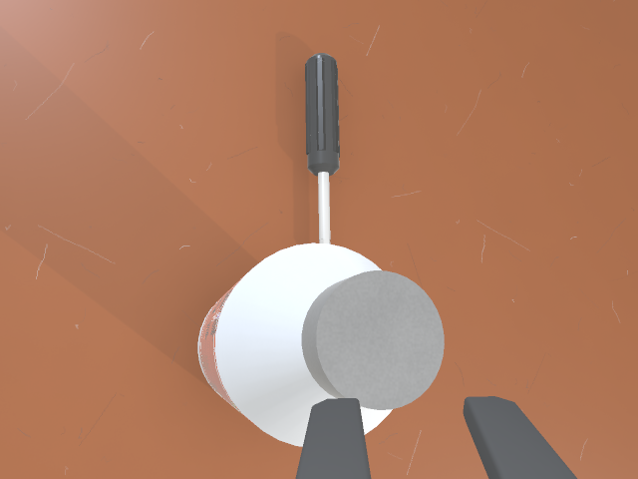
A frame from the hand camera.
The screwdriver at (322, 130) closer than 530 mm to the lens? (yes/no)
yes
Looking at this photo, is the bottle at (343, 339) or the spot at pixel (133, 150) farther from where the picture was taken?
I think the spot at pixel (133, 150).
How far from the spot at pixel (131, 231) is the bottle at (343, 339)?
179 mm or so.
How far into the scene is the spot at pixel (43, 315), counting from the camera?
Its depth is about 246 mm.
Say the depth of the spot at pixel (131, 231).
Roughly 264 mm.
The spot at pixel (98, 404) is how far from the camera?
245 mm.
